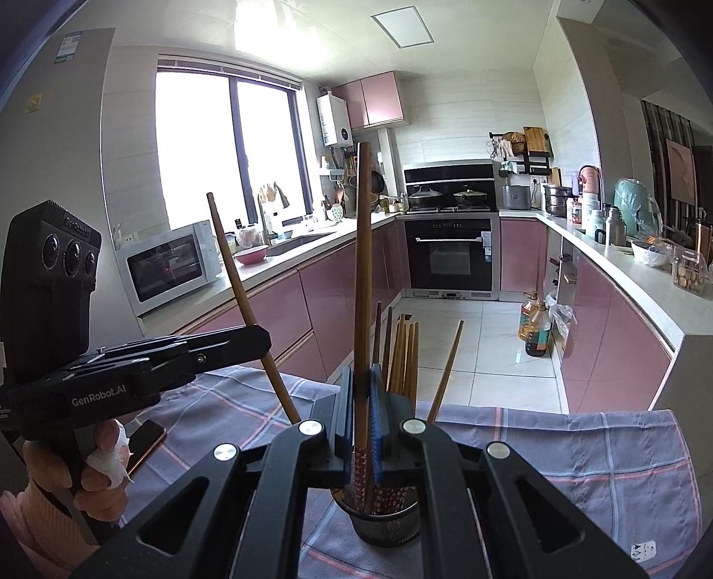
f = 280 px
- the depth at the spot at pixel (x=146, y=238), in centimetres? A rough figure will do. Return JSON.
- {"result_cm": 98}
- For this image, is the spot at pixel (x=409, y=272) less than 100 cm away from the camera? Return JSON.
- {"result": false}
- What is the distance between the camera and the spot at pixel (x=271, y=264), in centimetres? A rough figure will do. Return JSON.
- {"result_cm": 111}
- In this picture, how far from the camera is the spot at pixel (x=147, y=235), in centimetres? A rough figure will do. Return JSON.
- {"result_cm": 99}
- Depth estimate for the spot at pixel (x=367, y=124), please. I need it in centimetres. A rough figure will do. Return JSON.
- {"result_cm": 226}
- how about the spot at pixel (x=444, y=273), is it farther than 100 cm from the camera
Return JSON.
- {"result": true}
